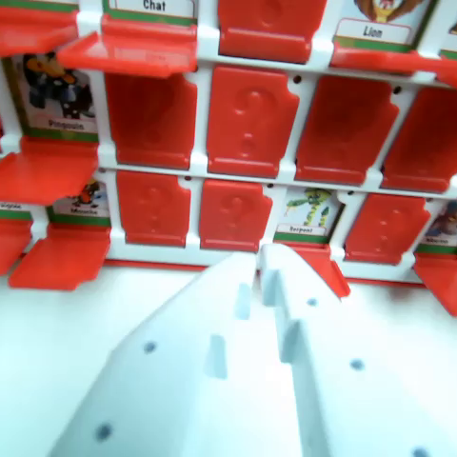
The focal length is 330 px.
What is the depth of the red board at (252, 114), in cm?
10.7
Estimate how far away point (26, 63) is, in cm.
10.0
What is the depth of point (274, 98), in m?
0.10
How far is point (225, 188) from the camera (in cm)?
12.1
